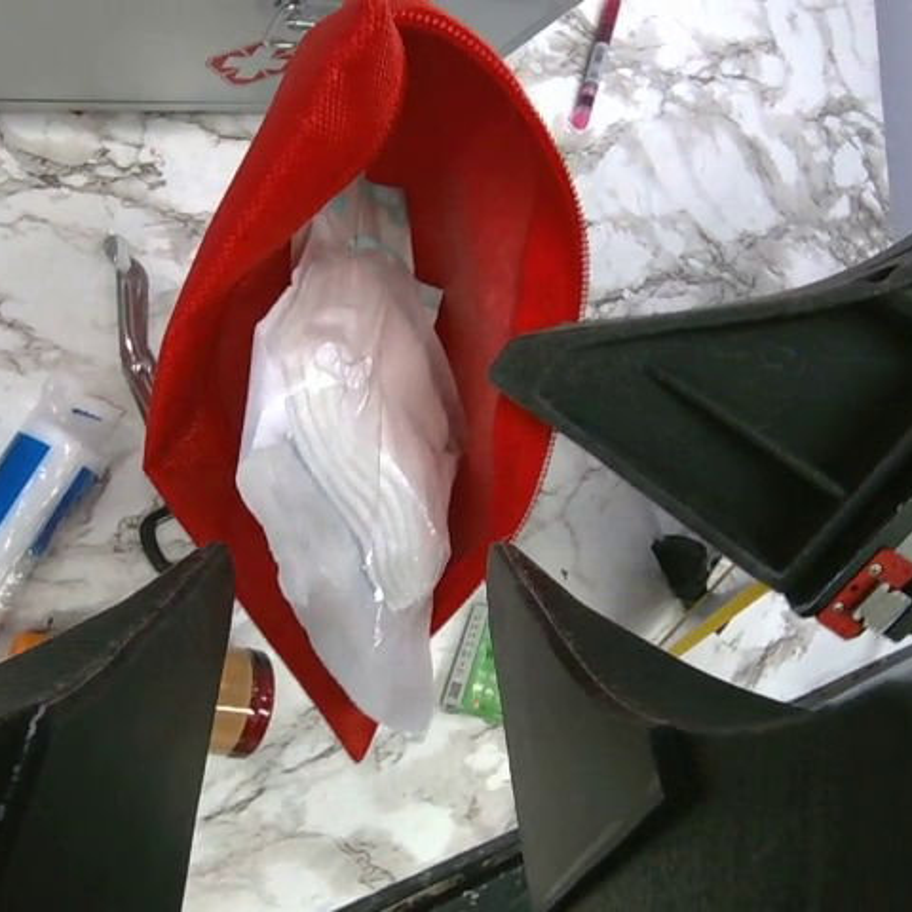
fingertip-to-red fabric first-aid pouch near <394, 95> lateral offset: 7 millimeters right
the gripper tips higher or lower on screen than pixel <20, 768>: higher
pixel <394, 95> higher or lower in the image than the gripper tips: higher
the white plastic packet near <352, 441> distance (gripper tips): 26 millimeters
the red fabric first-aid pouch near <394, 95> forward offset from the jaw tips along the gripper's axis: 53 millimeters
